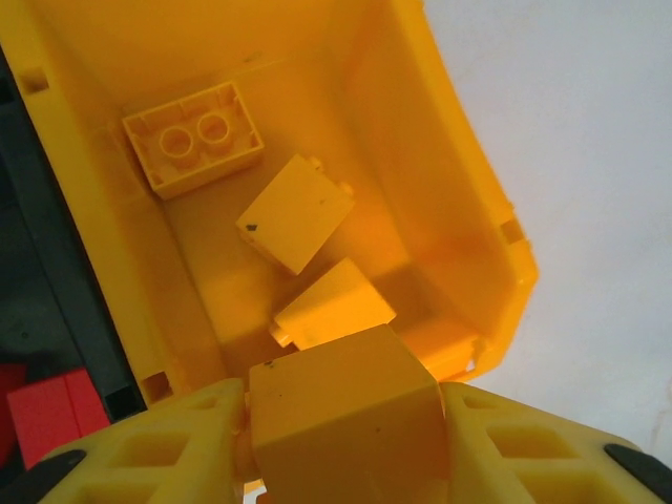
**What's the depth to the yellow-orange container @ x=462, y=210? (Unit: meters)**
~0.144m

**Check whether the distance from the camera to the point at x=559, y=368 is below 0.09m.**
no

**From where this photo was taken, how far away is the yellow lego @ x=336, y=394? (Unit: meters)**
~0.083m

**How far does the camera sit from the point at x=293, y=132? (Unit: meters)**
~0.196m

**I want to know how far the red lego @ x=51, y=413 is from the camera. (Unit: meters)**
~0.145m

